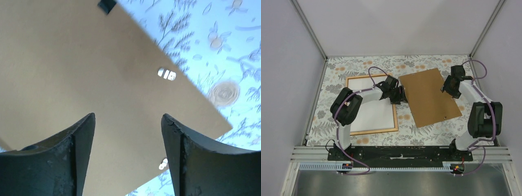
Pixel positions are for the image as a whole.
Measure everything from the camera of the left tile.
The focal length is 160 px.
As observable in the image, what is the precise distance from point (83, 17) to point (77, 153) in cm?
15.3

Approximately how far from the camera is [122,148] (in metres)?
0.255

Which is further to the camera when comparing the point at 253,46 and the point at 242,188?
the point at 253,46

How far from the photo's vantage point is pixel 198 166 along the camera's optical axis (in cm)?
7.1

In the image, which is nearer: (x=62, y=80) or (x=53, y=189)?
(x=53, y=189)

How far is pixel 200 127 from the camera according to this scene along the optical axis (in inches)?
8.92

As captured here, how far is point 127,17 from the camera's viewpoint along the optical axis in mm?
178

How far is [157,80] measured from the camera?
0.671 feet

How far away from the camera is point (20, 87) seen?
0.228 m

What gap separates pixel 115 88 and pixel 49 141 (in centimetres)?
13.7

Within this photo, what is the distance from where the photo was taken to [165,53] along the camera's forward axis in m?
0.190

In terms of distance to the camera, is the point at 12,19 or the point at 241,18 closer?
the point at 241,18

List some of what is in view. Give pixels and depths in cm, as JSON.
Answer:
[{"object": "board", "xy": [81, 82], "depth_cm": 21.5}]

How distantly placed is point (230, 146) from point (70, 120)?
21.7 cm

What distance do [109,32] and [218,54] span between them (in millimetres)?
130

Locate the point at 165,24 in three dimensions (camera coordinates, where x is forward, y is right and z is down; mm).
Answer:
(178, 40, -83)

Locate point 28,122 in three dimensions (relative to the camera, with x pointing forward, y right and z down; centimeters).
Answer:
(25.1, -16.1, 3.8)

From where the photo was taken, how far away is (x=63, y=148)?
0.079 m
